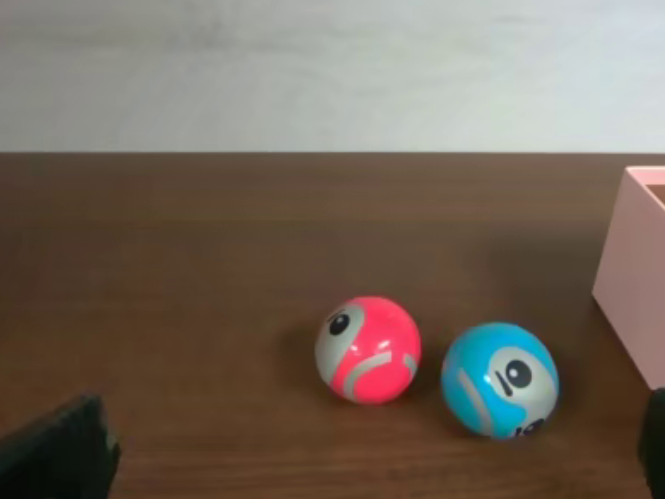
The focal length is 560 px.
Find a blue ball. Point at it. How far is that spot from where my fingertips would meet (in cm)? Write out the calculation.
Where the fingertips would meet: pixel (378, 421), depth ≈ 9.5 cm
Blue ball: pixel (501, 378), depth ≈ 26.7 cm
Forward = object depth − fingertip depth = 26.7 − 9.5 = 17.2 cm
Right of the fingertips ≈ 5.8 cm
Down from the fingertips ≈ 4.0 cm
Straight-line distance = √(forward² + right² + down²) = √(17.2² + 5.8² + 4.0²) = 18.6 cm
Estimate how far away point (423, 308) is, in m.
0.389
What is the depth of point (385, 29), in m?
0.563
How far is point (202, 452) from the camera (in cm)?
28.3
